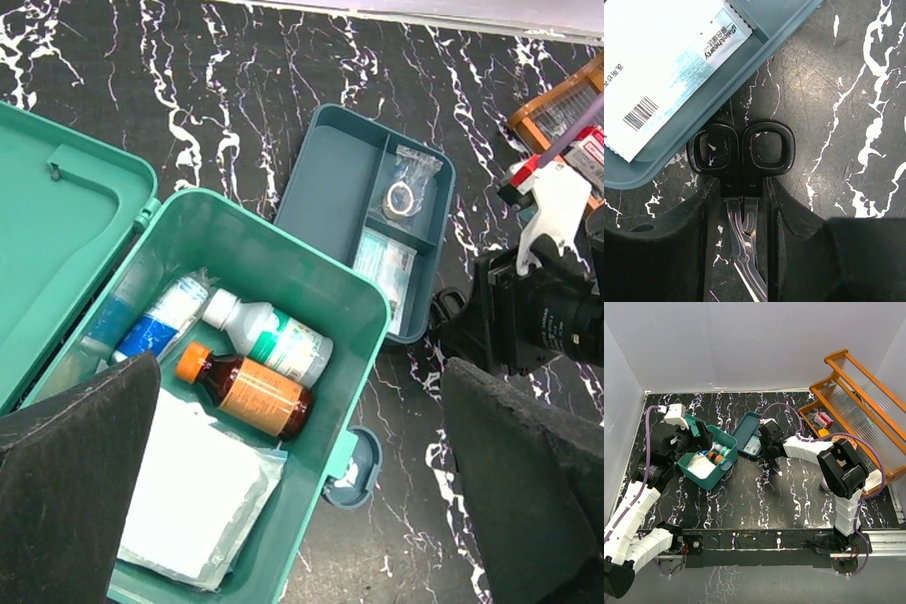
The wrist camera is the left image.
[request] Is the amber bottle located at <249, 391> more than 0.1 m in width? Format: JSON
[reply] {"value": false}
[request] 0.1 m wide hole, the white bottle located at <272, 342> pass or not
Format: JSON
[reply] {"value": true}
[request] Q: distance between the white bottle located at <272, 342> and the amber bottle located at <249, 391>? In m, please. Format: JSON
[reply] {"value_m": 0.041}
[request] What's the z-distance of the white gauze pack located at <193, 494> from the camera? In m, please. Format: JSON
[reply] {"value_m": 0.296}
[request] Compute the real length of the white bottle located at <272, 342>. In m, please. Format: JSON
[reply] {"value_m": 0.099}
[request] Compute the real length of the amber bottle located at <249, 391>. In m, please. Format: JSON
[reply] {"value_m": 0.100}
